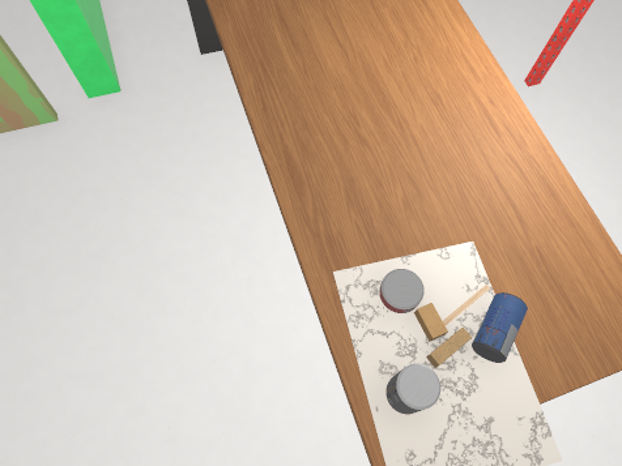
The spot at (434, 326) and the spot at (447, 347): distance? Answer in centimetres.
roughly 4.6 centimeters
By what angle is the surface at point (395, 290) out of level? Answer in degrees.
roughly 0 deg
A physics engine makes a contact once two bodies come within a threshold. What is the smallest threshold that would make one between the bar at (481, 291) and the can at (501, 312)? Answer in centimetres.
roughly 2.3 centimeters
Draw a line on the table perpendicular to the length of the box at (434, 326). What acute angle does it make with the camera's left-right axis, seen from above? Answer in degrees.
roughly 26 deg
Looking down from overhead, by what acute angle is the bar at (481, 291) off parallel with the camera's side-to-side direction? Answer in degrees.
roughly 37 deg
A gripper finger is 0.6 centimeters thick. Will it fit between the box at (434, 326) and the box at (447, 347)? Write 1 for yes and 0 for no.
1
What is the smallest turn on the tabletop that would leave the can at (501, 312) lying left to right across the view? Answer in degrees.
roughly 58 deg
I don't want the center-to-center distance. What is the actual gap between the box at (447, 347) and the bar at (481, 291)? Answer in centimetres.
roughly 2.2 centimeters
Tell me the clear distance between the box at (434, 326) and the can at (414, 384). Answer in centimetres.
roughly 7.4 centimeters
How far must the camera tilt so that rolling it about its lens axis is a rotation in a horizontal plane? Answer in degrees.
roughly 26 deg
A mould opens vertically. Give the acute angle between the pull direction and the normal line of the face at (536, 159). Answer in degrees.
roughly 0 deg
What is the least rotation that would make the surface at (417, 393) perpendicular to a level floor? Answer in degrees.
roughly 90 deg
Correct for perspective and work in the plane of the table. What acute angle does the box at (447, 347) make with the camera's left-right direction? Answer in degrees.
roughly 37 deg
